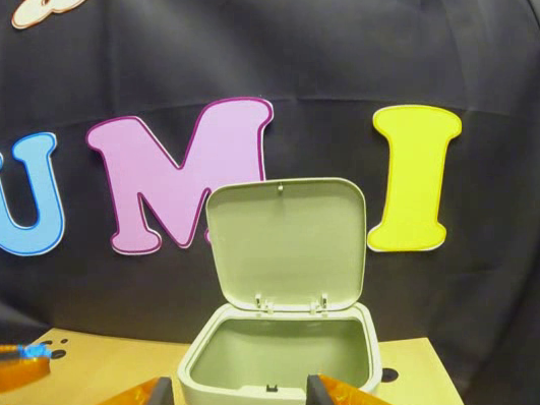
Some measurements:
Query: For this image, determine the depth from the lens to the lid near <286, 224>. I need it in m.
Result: 0.368 m.
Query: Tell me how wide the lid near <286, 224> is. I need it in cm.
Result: 18.3 cm.
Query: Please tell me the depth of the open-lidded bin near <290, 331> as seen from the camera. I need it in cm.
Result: 42.6 cm.
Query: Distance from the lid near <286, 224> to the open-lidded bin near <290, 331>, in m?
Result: 0.170 m.
